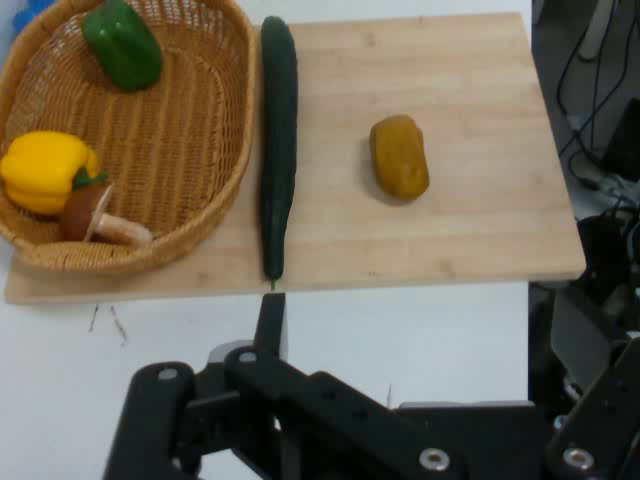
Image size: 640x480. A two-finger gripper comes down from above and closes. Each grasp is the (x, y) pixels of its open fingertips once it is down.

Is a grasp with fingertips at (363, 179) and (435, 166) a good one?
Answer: Yes

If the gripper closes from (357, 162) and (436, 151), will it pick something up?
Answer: Yes

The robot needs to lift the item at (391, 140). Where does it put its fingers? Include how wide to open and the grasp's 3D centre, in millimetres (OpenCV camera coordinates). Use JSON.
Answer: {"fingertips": [[362, 166], [432, 159]], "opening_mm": 73, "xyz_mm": [80, -79, 629]}

